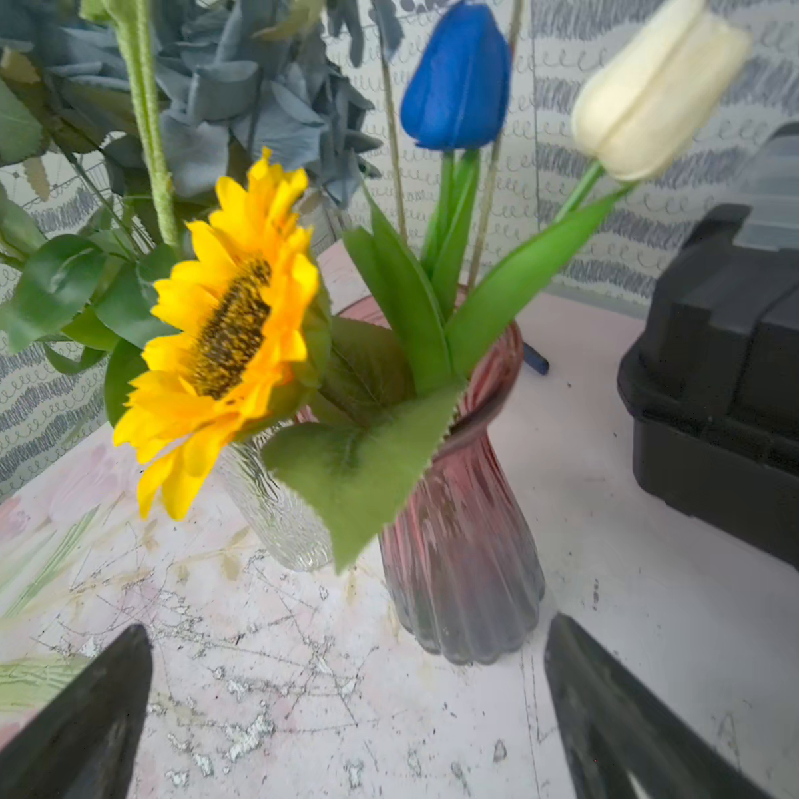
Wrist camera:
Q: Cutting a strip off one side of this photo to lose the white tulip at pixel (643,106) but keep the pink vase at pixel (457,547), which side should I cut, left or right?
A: right
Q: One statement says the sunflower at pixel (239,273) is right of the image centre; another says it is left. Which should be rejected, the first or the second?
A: the first
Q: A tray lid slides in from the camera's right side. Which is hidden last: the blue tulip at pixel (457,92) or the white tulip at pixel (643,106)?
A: the blue tulip
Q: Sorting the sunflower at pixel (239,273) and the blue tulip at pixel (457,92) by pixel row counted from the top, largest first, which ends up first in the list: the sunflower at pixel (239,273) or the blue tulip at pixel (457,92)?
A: the sunflower
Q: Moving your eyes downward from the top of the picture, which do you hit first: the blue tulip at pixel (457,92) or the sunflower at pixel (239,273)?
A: the blue tulip
